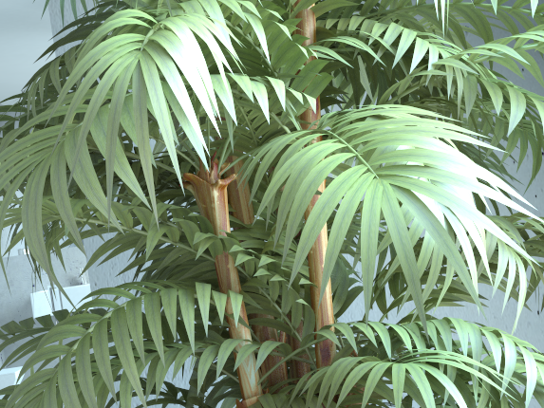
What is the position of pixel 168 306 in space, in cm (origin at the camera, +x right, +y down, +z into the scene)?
(-10, 10, 81)

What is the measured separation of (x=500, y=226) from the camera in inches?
36.4

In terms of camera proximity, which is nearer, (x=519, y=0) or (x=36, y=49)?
(x=519, y=0)

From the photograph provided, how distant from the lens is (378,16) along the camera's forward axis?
1088 mm

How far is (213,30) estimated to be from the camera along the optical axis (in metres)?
0.61

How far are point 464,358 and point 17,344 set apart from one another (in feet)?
4.90

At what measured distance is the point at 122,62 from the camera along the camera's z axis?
0.55 meters

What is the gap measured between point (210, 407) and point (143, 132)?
1.97 feet

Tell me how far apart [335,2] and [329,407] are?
1.40 ft

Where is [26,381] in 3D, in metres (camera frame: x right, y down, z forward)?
(-0.24, 0.17, 0.80)

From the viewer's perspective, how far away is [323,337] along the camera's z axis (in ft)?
3.01

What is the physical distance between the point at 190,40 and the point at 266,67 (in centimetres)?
32

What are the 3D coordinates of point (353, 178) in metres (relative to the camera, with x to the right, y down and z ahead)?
(0.05, -0.02, 0.55)

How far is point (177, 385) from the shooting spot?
2.01m

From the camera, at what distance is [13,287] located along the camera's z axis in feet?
6.60

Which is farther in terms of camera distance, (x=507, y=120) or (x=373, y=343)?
(x=507, y=120)

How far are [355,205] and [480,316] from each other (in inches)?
64.5

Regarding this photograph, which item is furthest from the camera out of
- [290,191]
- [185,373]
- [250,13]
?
[185,373]

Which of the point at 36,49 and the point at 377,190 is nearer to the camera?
the point at 377,190

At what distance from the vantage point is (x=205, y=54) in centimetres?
80

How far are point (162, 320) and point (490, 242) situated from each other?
1.27 feet

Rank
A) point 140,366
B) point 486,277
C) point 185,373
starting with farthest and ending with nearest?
point 185,373, point 486,277, point 140,366

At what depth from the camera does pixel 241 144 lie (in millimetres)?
979
